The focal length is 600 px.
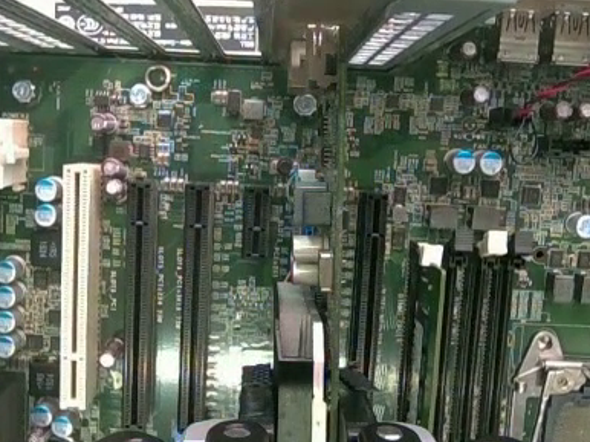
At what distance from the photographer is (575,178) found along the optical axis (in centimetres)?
21.8

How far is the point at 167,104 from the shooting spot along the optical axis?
210 mm

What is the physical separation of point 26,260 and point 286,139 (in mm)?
103

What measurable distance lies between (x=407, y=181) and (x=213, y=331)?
0.291ft

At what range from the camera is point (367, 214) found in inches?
8.48

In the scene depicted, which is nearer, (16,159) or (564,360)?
(16,159)

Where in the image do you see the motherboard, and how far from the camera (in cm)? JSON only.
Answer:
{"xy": [551, 175], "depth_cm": 21.8}

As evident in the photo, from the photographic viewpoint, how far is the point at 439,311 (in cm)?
20.2

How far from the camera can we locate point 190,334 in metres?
0.220

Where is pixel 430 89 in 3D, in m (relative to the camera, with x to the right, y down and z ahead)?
(0.048, -0.047, 0.213)

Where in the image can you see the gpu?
(304,328)

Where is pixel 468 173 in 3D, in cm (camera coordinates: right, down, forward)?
(6.1, -1.7, 21.5)

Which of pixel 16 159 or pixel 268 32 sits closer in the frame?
pixel 268 32

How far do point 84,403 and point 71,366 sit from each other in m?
0.014

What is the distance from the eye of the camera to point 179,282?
218 mm

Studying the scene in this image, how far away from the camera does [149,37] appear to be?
6.88 inches

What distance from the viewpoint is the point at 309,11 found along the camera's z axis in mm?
121

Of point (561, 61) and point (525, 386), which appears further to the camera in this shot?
point (525, 386)

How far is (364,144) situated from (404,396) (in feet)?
0.307
